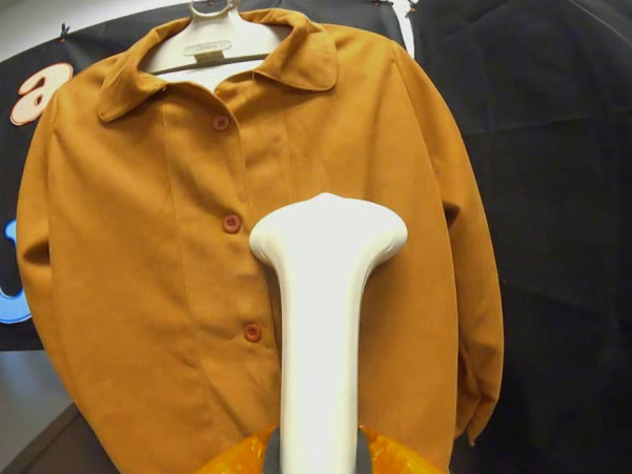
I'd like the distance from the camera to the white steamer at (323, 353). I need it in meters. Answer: It's roughly 0.123 m from the lens.
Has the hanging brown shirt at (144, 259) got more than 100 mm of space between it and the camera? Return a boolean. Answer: true
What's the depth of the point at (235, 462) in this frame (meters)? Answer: Depth: 0.091 m.
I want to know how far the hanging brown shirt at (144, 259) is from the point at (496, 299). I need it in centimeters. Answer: Straight line: 34.8 cm.
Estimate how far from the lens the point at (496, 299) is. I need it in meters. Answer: 0.329 m from the camera.
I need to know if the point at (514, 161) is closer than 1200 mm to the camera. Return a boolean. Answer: true
